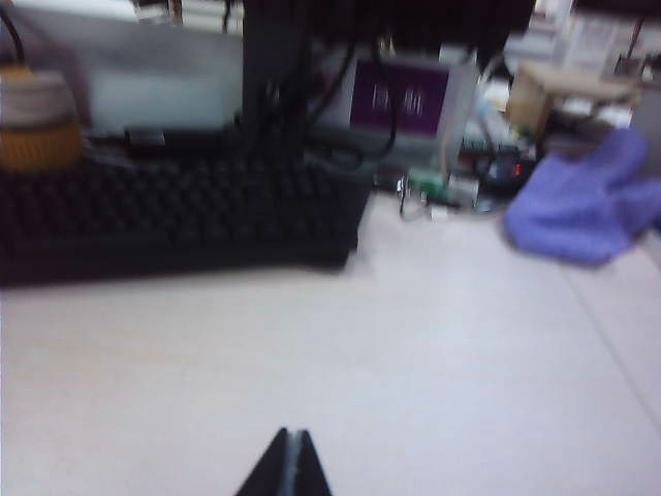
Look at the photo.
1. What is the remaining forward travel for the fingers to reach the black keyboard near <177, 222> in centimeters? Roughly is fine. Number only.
31
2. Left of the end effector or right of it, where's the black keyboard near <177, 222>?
left
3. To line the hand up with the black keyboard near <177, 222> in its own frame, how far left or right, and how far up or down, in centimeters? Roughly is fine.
left: 14, then down: 10
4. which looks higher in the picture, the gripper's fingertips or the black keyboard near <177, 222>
the black keyboard near <177, 222>
